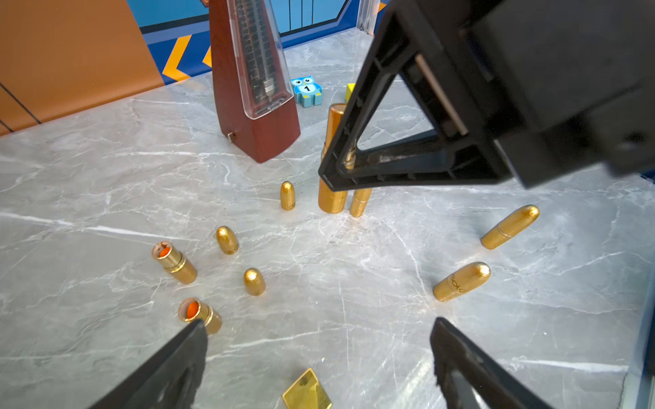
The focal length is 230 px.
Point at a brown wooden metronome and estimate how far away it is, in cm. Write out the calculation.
Location: (253, 95)
Edges: (213, 84), (287, 71)
Apparent span = sqrt((287 - 213)^2 + (84 - 71)^2) = 75 px
Physical span ≈ 9.9 cm
Depth = focal length * physical span / apparent span = 230 * 9.9 / 75 = 30.4 cm
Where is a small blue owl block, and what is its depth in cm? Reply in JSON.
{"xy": [308, 91], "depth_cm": 42.6}
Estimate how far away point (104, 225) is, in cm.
27.1
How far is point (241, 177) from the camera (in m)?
0.326
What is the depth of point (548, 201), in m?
0.342
